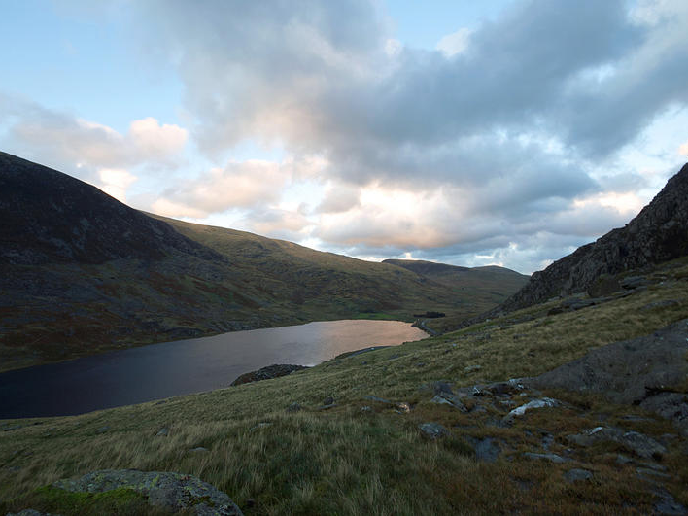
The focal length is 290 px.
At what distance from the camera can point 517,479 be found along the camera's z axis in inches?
256

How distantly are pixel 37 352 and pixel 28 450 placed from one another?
71.3 m

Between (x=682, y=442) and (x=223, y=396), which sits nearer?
(x=682, y=442)

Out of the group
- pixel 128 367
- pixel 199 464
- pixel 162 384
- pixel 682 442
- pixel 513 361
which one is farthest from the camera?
pixel 128 367

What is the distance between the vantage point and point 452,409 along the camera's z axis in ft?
39.2

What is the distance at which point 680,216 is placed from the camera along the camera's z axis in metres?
51.2

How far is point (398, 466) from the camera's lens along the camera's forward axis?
22.1 feet

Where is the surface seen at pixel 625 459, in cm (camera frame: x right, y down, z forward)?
(668, 483, 736)

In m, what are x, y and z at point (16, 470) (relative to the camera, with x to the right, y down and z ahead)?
(-13.71, 8.88, 11.25)

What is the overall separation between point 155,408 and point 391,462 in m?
31.0

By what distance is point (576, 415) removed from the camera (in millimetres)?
10672

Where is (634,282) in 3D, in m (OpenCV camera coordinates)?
(32.38, 2.79, 34.68)

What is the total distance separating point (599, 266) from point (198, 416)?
74855 mm

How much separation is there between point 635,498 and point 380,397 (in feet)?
37.5

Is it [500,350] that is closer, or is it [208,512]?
[208,512]

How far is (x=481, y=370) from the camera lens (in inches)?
744

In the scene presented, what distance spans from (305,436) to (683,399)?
1185 centimetres

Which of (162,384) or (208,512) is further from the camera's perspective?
(162,384)

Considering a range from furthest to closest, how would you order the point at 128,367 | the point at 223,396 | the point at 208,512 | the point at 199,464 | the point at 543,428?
the point at 128,367 > the point at 223,396 > the point at 543,428 > the point at 199,464 > the point at 208,512

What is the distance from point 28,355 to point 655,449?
99.3 metres

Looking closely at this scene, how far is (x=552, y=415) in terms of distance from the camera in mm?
10710

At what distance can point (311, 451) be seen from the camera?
300 inches

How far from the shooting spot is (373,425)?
10.3 meters
